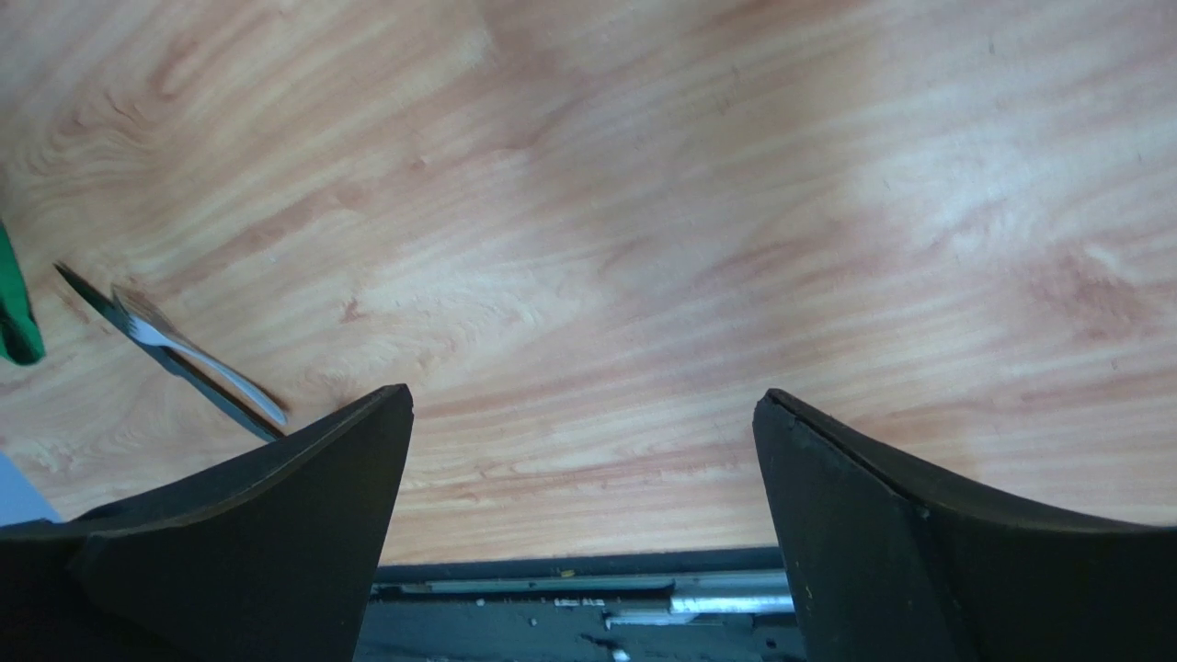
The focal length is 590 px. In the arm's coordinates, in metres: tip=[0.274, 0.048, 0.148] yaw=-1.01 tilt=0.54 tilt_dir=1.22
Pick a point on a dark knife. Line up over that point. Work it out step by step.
Dark knife: pixel (169, 359)
Spot straight below the gripper: (688, 237)
Offset right in the image ≈ -0.386 m
Offset up in the image ≈ -0.133 m
Image right, in the arm's axes = (cos(yaw), sin(yaw)) = (cos(-1.01), sin(-1.01)) = (0.532, -0.847)
Image up, in the arm's axes = (-sin(yaw), cos(yaw)) = (0.847, 0.532)
Move = offset right * image right + offset up * image up = -0.386 * (0.532, -0.847) + (-0.133) * (0.847, 0.532) = (-0.318, 0.256) m
Target = tip + move = (0.274, 0.048) + (-0.318, 0.256) = (-0.044, 0.304) m
Distance to move = sqrt((-0.318)^2 + 0.256^2) = 0.408 m
Already lined up (within 0.02 m)? 0.408 >= 0.02, so no
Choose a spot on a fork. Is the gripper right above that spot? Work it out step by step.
Fork: pixel (149, 327)
Spot straight below the gripper: (688, 237)
Offset right in the image ≈ -0.386 m
Offset up in the image ≈ -0.103 m
Image right, in the arm's axes = (cos(yaw), sin(yaw)) = (cos(-1.01), sin(-1.01)) = (0.532, -0.847)
Image up, in the arm's axes = (-sin(yaw), cos(yaw)) = (0.847, 0.532)
Move = offset right * image right + offset up * image up = -0.386 * (0.532, -0.847) + (-0.103) * (0.847, 0.532) = (-0.293, 0.272) m
Target = tip + move = (0.274, 0.048) + (-0.293, 0.272) = (-0.019, 0.320) m
Distance to move = sqrt((-0.293)^2 + 0.272^2) = 0.400 m
Lined up (within 0.02 m)? 0.400 >= 0.02, so no
